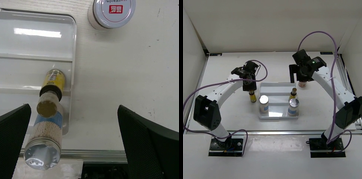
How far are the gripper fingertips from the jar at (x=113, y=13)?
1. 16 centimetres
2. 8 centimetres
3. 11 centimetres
1
